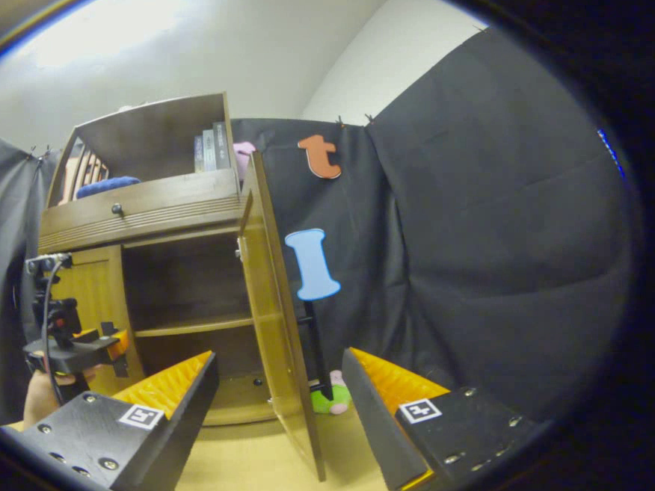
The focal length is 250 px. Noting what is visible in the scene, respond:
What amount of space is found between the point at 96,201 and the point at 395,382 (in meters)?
0.64

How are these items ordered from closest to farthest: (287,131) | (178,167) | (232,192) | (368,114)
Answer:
(232,192)
(178,167)
(287,131)
(368,114)

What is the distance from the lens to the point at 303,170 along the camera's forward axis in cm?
103.8

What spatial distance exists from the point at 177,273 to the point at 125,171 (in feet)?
1.99

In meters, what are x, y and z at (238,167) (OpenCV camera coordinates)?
(-0.364, -0.390, 0.928)

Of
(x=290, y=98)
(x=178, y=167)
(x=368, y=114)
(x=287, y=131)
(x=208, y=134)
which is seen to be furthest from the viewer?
(x=290, y=98)

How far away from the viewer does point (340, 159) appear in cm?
114.1

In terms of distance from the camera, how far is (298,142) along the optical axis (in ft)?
3.56

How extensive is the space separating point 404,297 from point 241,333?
2.295ft

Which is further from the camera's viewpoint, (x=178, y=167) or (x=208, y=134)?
(x=178, y=167)

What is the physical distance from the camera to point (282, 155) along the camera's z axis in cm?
102.6

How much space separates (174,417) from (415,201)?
1.09 metres

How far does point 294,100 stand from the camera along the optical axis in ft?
7.36

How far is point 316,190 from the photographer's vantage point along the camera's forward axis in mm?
1036

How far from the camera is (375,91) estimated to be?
130.0cm

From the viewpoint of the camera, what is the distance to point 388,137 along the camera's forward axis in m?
1.13

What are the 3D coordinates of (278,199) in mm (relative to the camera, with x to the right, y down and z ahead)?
(-196, -218, 954)

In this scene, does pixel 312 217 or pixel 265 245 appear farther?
pixel 312 217

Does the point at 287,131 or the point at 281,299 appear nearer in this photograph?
the point at 281,299

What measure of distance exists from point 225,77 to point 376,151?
1.72 m

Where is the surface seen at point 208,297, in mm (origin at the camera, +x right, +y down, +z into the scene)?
(-398, 203, 724)

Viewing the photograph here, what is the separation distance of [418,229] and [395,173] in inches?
13.36

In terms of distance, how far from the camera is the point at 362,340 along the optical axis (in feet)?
2.97
